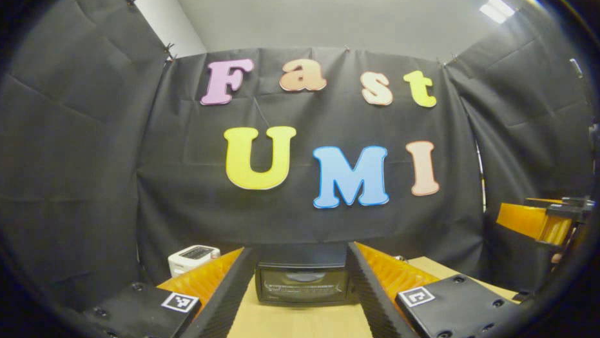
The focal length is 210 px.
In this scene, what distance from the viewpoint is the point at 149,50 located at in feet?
2.75

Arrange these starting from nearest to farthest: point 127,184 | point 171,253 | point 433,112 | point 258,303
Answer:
point 258,303, point 127,184, point 171,253, point 433,112

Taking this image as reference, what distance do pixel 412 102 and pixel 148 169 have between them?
158.3 cm

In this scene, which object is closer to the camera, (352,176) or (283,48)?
(352,176)

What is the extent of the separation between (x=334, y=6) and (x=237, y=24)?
133.6 centimetres

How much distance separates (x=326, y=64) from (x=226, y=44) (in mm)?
2275

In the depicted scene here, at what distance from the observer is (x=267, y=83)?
1.09 meters

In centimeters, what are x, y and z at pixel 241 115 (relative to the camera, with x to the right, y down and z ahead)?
(-30.7, -32.2, 102.7)

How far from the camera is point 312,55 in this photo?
1.16 meters

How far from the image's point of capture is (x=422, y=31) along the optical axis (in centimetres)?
178.8

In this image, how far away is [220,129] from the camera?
1.00 metres

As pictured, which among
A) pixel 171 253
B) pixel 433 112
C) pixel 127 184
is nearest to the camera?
pixel 127 184

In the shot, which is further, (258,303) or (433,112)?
(433,112)

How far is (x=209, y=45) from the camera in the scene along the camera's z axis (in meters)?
2.41

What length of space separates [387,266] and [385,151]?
0.99 m

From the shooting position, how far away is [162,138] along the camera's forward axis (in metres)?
0.93

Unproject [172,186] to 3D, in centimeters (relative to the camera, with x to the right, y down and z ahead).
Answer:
(-63.2, 11.1, 88.5)

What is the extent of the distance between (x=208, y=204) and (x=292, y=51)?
118.3 centimetres

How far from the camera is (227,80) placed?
1088 mm

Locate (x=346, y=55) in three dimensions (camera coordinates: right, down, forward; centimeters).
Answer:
(32.3, -86.2, 117.0)

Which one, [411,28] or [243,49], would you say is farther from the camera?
[411,28]

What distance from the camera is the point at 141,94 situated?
0.84 meters

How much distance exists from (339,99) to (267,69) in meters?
0.49
